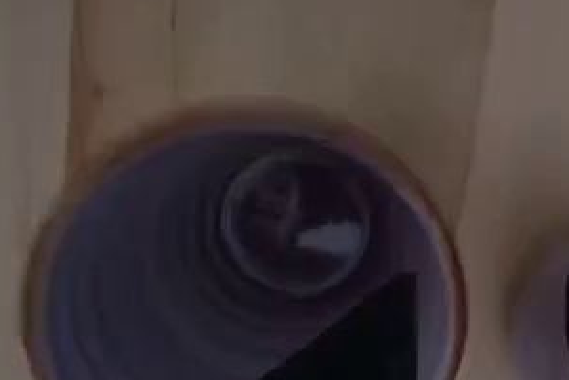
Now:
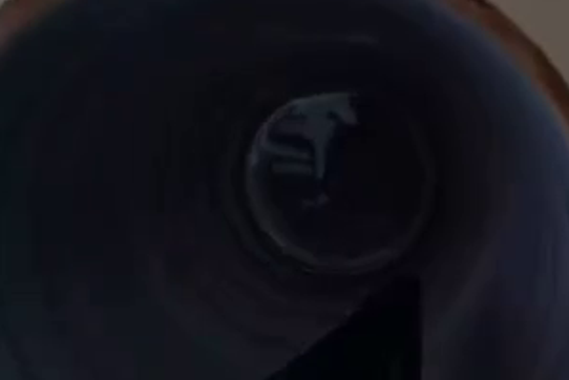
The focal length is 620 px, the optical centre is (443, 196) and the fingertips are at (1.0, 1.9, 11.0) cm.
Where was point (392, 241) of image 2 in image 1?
[343, 267]
